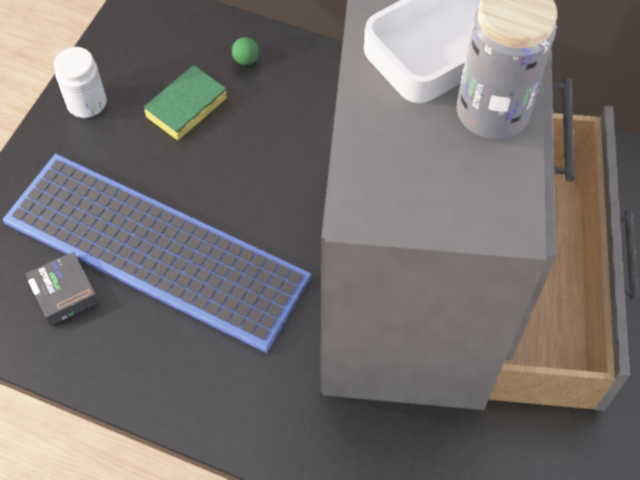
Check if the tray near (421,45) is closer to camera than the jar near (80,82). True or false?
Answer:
true
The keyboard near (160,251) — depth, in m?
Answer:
That's 1.39 m.
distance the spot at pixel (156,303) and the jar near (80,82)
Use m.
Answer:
Straight line: 0.35 m.
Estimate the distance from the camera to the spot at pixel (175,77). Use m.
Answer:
Estimated at 1.57 m.
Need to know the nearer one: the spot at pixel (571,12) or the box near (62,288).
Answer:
The nearer one is the box near (62,288).
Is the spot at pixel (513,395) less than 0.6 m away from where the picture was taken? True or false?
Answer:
false
